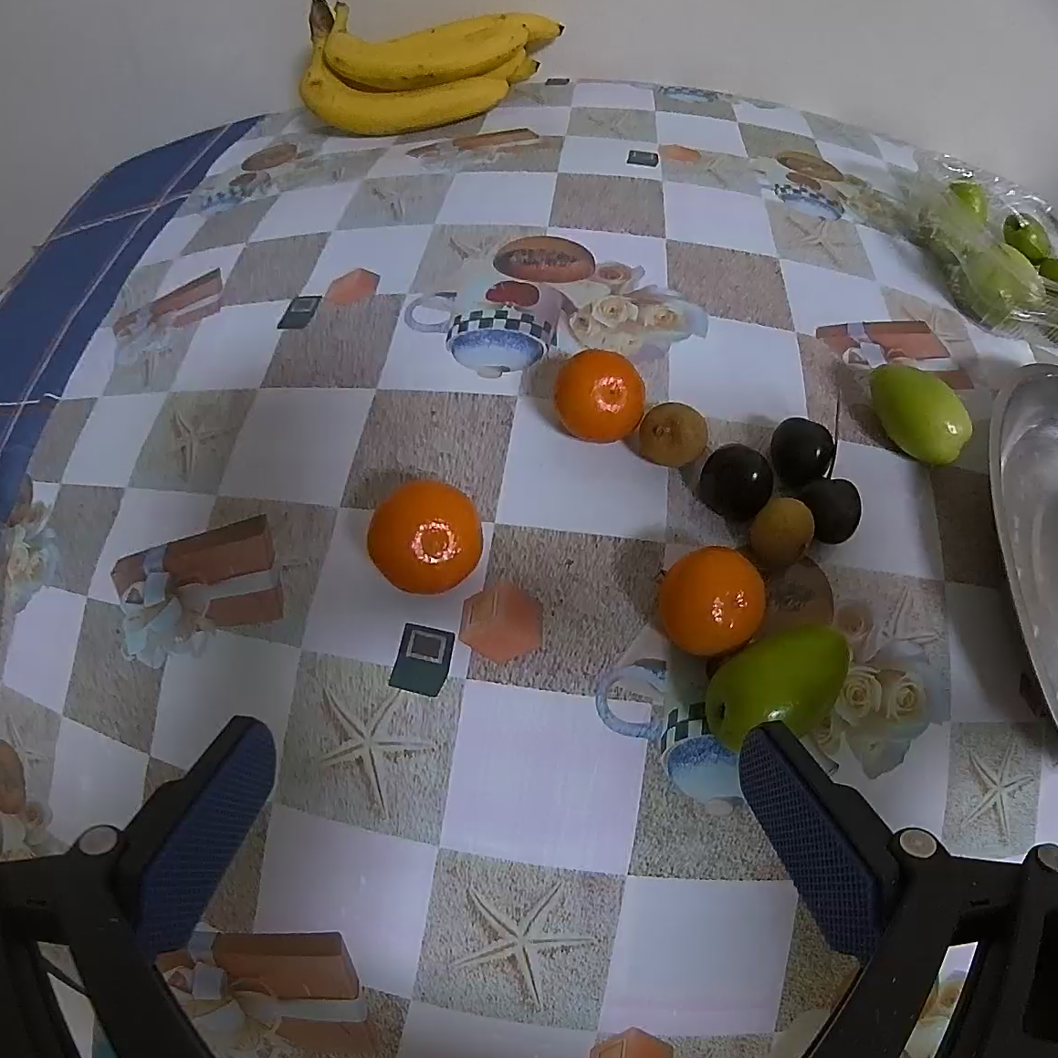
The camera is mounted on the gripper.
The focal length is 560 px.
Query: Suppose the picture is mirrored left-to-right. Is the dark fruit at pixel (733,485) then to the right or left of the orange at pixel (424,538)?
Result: Left
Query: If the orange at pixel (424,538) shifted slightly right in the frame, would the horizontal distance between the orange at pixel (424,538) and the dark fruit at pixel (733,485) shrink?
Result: Yes
